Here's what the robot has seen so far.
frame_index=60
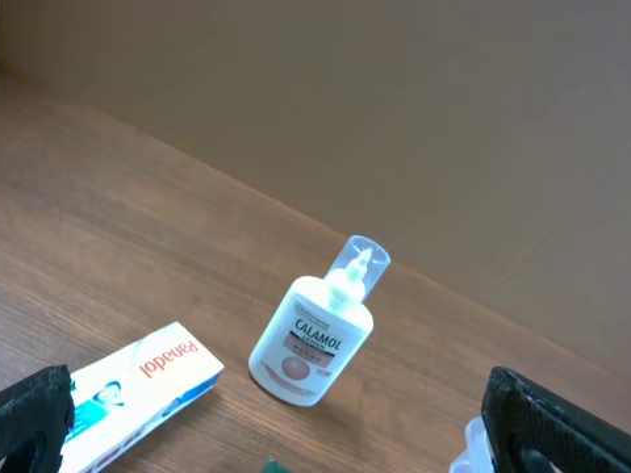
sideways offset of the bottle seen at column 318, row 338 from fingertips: Right: 2.6 centimeters
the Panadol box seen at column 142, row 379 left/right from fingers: Left: 8.2 centimeters
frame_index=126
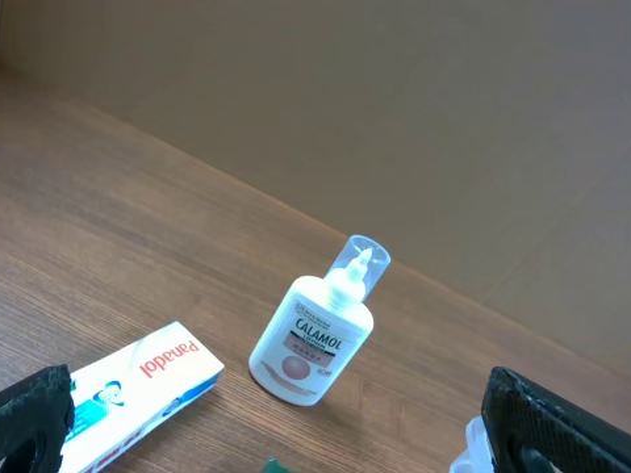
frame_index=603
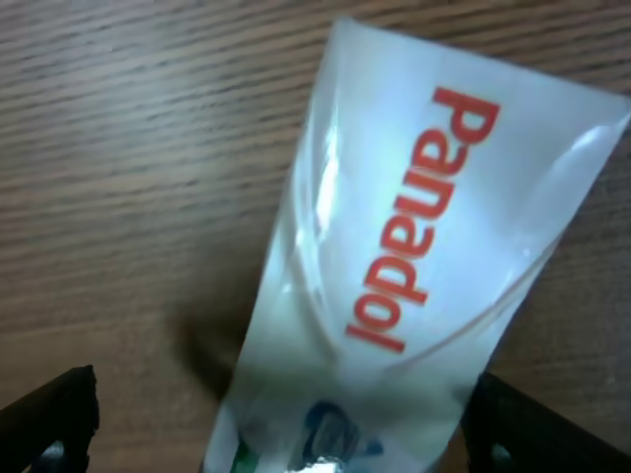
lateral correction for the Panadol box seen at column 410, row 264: Right
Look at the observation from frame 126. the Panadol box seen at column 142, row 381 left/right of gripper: Left
